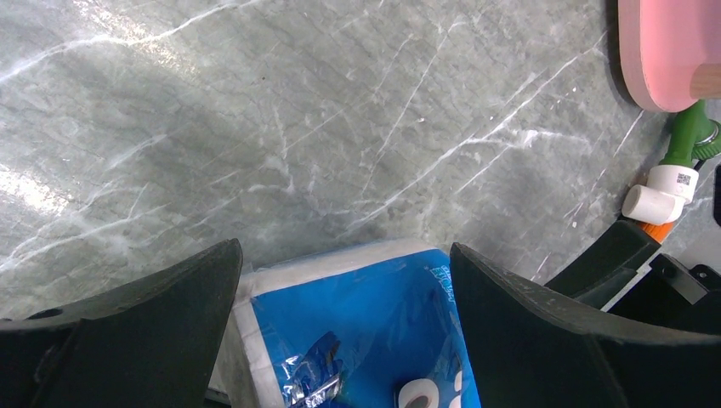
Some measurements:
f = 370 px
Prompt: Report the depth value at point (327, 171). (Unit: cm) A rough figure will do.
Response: Approximately 21 cm

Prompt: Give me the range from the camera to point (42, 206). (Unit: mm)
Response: Approximately 150 mm

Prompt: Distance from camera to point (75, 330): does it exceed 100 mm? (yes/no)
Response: No

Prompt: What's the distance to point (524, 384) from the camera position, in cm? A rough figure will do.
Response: Approximately 8 cm

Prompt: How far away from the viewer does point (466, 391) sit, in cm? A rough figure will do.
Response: Approximately 15 cm

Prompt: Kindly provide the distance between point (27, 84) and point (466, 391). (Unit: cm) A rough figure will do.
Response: Approximately 21 cm

